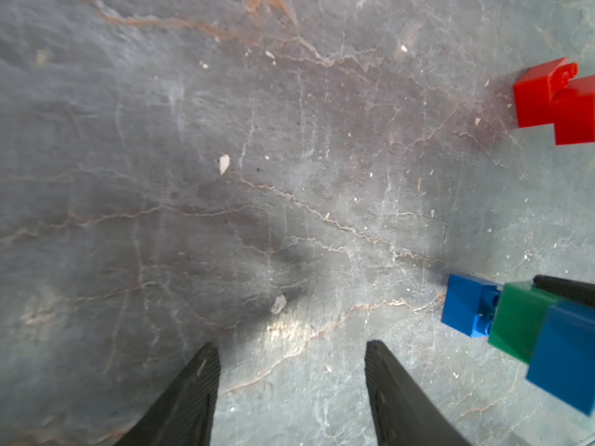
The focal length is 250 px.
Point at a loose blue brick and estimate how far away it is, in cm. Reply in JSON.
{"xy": [469, 304], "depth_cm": 15.7}
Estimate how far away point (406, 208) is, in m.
0.139
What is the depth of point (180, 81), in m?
0.082
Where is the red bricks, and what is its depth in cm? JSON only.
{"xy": [568, 100], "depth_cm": 16.1}
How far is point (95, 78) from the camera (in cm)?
7.2
